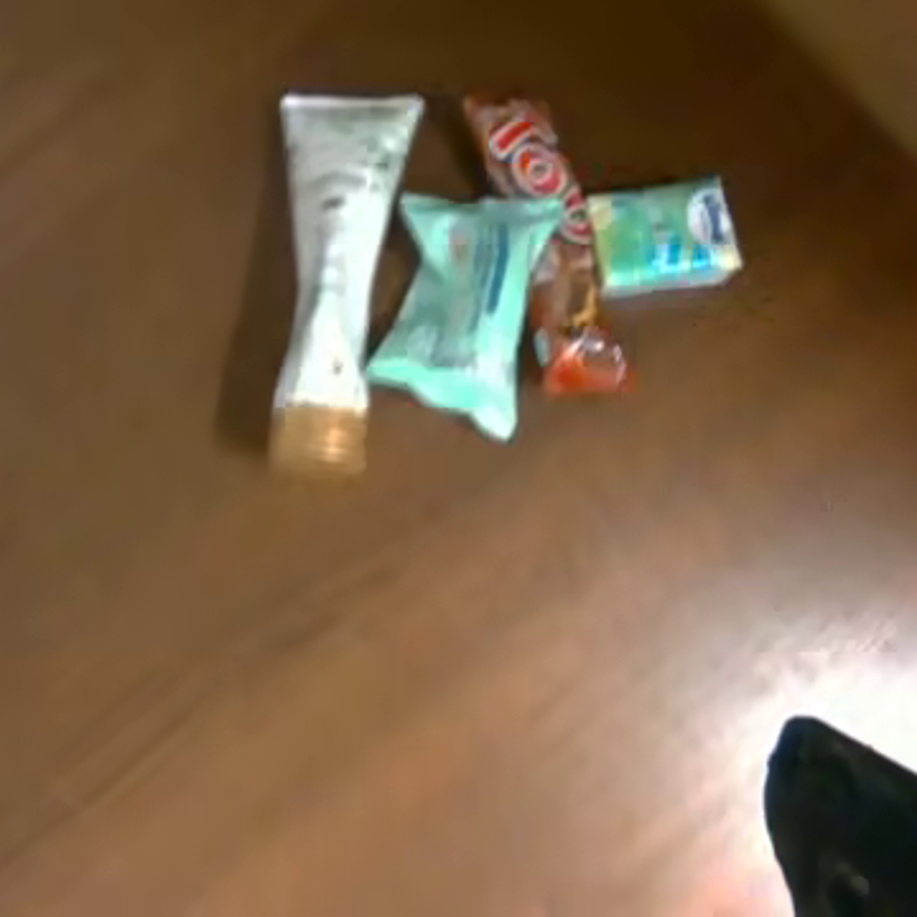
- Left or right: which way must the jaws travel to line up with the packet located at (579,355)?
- right
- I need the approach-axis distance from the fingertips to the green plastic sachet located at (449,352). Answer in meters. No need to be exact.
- 0.33 m
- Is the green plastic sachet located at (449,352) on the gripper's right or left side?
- right
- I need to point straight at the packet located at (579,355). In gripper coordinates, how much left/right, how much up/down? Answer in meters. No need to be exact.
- 0.11 m to the right; 0.06 m down
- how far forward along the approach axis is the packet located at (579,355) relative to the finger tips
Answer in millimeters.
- 344 mm
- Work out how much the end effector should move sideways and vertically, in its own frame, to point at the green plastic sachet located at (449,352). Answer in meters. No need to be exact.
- 0.04 m to the right; 0.06 m down
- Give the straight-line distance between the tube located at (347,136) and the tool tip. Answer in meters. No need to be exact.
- 0.41 m
